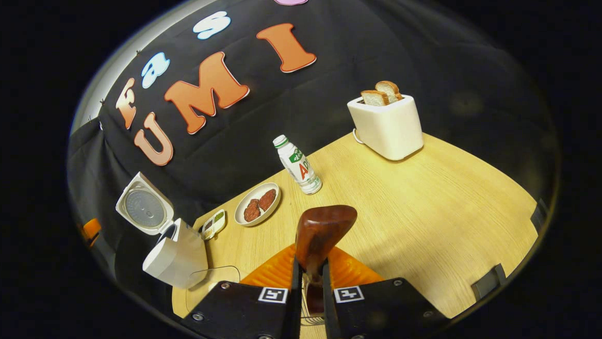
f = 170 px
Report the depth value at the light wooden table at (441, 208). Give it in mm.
Approx. 201 mm.
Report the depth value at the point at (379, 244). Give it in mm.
Approx. 227 mm.
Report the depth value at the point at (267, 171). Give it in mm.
Approx. 784 mm.
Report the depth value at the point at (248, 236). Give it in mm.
Approx. 437 mm.
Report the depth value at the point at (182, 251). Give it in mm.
Approx. 314 mm.
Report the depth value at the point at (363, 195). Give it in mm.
Approx. 346 mm.
